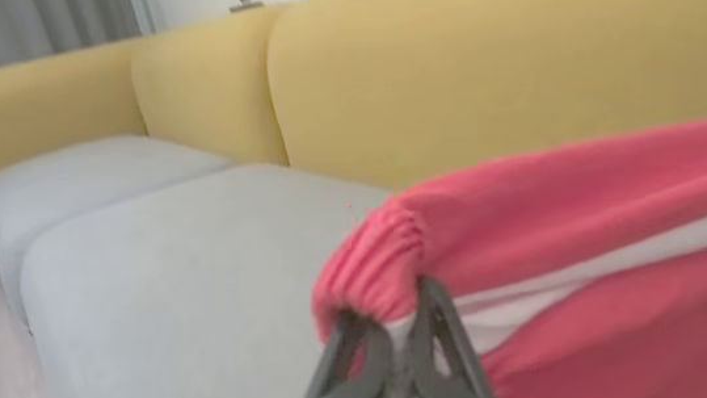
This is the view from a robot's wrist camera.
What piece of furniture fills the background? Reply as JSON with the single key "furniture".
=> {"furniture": "sofa"}
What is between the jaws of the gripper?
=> Red and white fabric
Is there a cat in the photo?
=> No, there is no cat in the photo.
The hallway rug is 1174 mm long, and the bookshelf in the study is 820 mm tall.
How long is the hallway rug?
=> The hallway rug is 1174 mm long.
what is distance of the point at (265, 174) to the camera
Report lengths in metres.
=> The point at (265, 174) appears at a camera distance of 1.31 metres.
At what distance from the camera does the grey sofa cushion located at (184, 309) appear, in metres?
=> In this image, the depth of the grey sofa cushion located at (184, 309) is roughly 0.72 metres.
